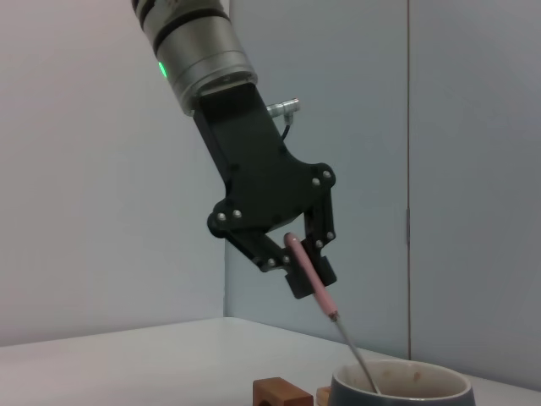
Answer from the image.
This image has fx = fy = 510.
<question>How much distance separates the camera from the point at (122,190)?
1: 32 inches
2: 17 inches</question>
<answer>1</answer>
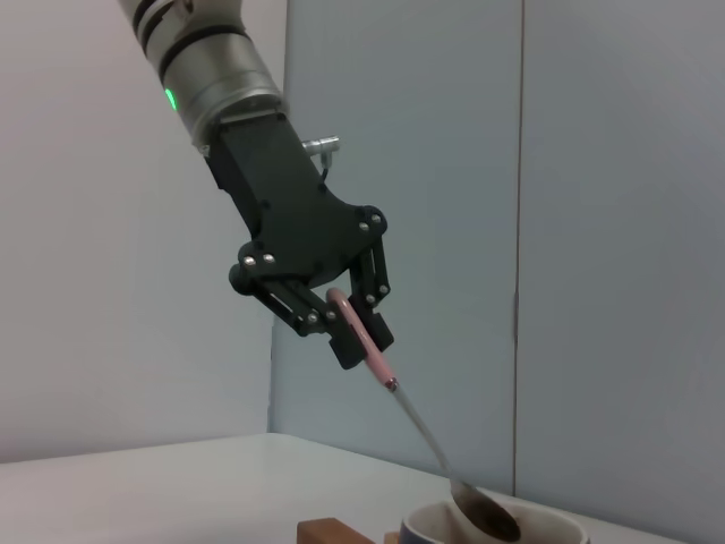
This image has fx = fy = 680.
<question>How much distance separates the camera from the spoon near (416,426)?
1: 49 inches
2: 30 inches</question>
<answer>2</answer>
